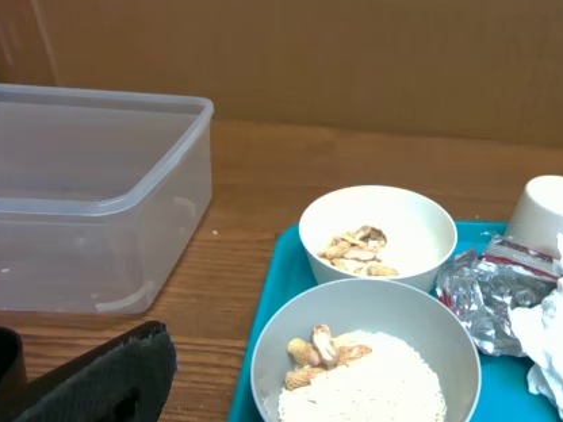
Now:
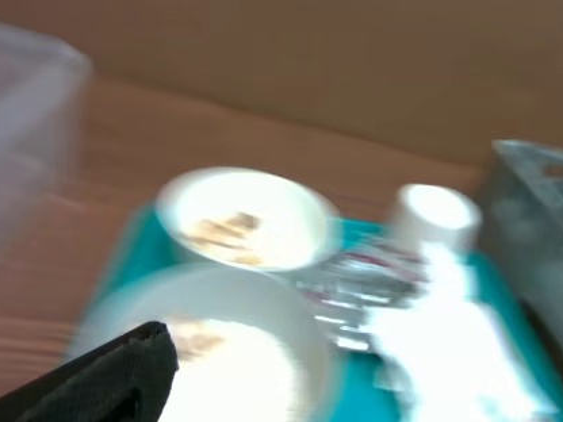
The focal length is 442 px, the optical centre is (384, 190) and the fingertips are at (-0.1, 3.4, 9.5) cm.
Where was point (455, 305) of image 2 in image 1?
out of view
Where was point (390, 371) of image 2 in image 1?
[545, 375]
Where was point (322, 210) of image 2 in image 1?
[449, 215]
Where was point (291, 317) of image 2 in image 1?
[433, 324]
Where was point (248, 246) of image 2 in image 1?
[379, 258]
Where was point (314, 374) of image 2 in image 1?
[459, 380]
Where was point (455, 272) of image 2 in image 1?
out of view
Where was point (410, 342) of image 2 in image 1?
[558, 344]
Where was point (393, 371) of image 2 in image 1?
[547, 375]
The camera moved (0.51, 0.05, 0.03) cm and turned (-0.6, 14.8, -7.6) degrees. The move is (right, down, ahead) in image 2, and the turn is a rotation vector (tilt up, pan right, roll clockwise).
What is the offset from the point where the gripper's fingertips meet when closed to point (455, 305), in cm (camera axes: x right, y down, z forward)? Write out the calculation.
In image 1: out of view, so can't triangulate
Depth ≈ 29.1 cm
Right of the camera = (x − centre x) × depth / focal length = (455 − 384) × 29.1 / 442 = 4.7 cm
Down from the camera = (y − centre y) × depth / focal length = (305 − 190) × 29.1 / 442 = 7.6 cm
Offset = (right, down, depth) − fingertips = (4.7, 7.6, 29.1) − (-0.1, 3.4, 9.5) = (4.8, 4.2, 19.6) cm
Between the fingers? no
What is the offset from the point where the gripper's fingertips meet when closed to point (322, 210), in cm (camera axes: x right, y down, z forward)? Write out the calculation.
In image 1: (449, 215)
Lens distortion: small
With the camera's turn undone = (449, 215) rotated by (0.6, -14.8, 7.6) degrees = (331, 211)
Disparity in x = 331 − 322 = 9 px, too small to triangulate
Depth ≈ 35.2 cm
Right of the camera = (x − centre x) × depth / focal length = (322 − 384) × 35.2 / 442 = -4.9 cm
Down from the camera = (y − centre y) × depth / focal length = (210 − 190) × 35.2 / 442 = 1.6 cm
Offset = (right, down, depth) − fingertips = (-4.9, 1.6, 35.2) − (-0.1, 3.4, 9.5) = (-4.8, -1.8, 25.7) cm
Between the fingers? no
